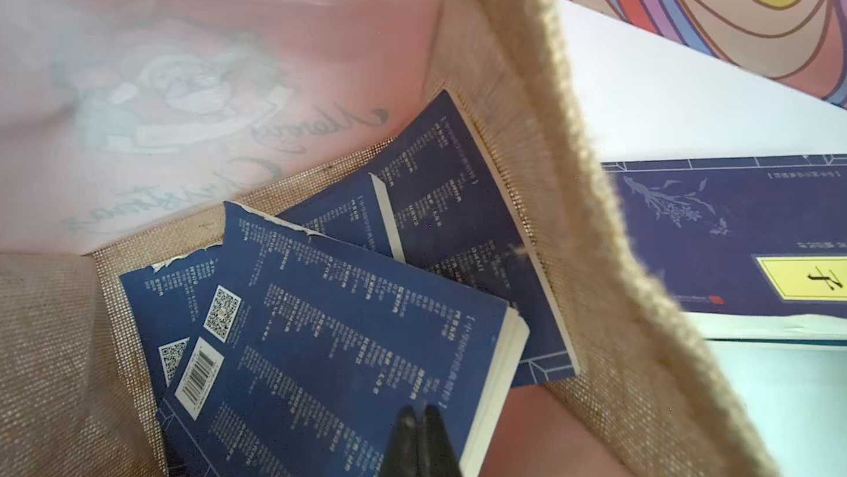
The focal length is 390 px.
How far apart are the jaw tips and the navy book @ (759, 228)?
approximately 11.6 in
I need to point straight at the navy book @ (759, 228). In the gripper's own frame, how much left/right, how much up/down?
right 9.3 in and down 1.7 in
